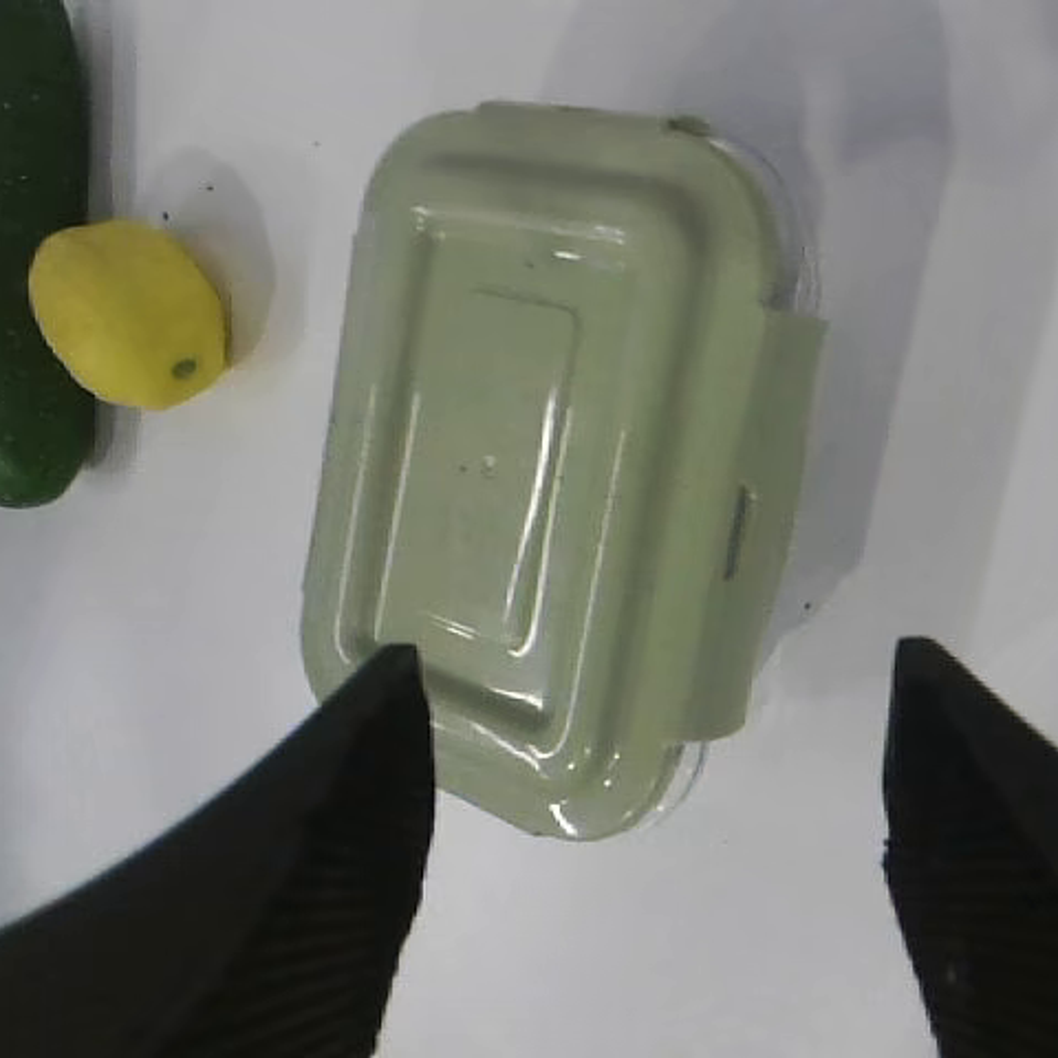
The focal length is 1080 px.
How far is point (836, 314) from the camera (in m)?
0.238
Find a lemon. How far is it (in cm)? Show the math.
Location: (131, 314)
Edges: (69, 229), (193, 398)
Size in the image = sqrt((193 - 69)**2 + (398 - 229)**2) = 210 px
True size ~ 6.0 cm
Distance from the camera = focal length * true size / size in the image = 1080 * 6.0 / 210 = 30.9 cm
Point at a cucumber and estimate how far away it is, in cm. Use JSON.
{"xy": [12, 241], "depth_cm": 34.6}
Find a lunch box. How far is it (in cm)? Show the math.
Location: (545, 439)
Edges: (511, 823), (614, 116)
Size in the image = sqrt((614 - 511)**2 + (823 - 116)**2) = 714 px
True size ~ 14.1 cm
Distance from the camera = focal length * true size / size in the image = 1080 * 14.1 / 714 = 21.3 cm
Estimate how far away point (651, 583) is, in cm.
20.1
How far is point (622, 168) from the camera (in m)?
0.198
